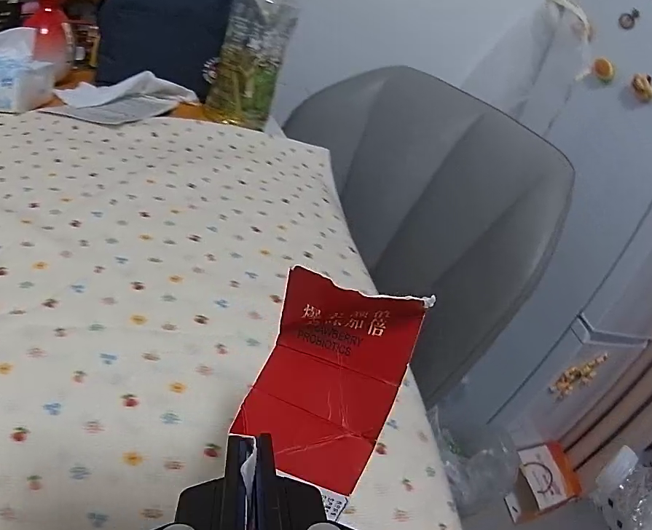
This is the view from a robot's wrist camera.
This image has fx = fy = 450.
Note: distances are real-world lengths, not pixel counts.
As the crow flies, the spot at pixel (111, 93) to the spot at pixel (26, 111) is thirteen centimetres.
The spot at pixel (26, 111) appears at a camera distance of forty-two centimetres.
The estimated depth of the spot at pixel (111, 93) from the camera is fifty-two centimetres.
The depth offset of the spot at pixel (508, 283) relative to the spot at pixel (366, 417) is thirty-eight centimetres.
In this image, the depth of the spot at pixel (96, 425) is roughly seventeen centimetres.
